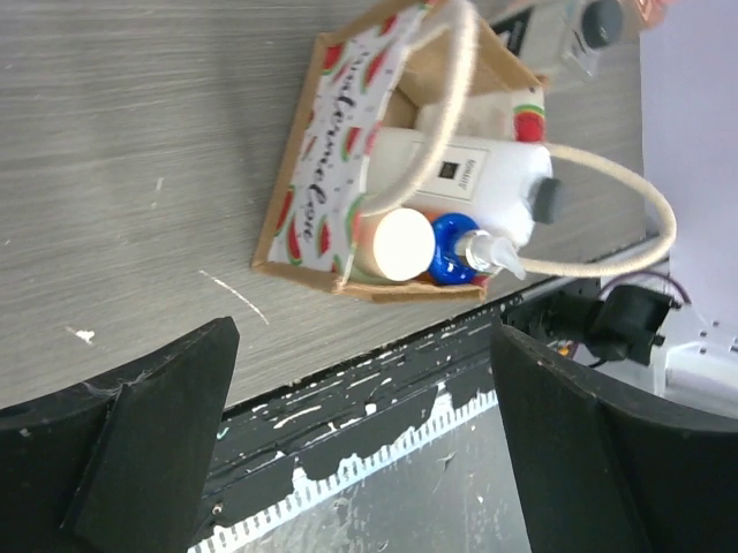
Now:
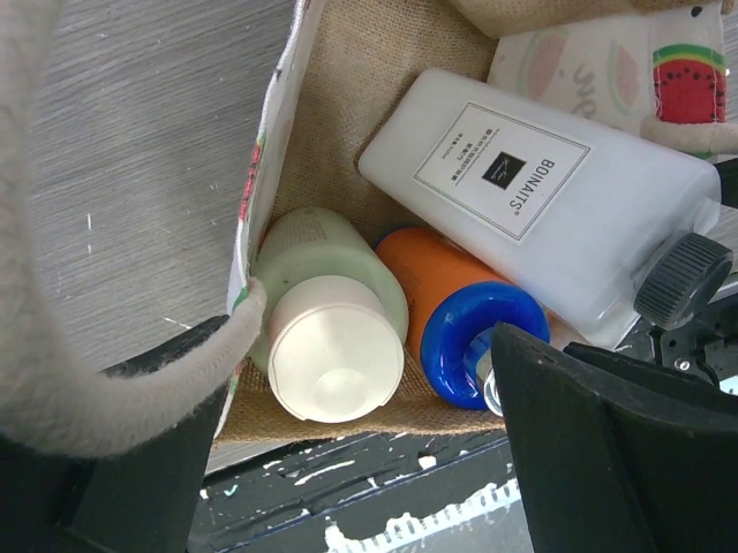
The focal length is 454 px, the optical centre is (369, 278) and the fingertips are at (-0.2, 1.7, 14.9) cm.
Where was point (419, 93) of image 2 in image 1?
[383, 140]
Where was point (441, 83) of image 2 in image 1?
[394, 134]
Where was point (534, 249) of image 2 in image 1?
[477, 203]
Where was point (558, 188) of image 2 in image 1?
[481, 171]
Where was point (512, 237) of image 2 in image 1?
[465, 200]
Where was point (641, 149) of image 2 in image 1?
[512, 145]
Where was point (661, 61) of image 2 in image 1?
[517, 113]
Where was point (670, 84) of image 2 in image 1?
[521, 123]
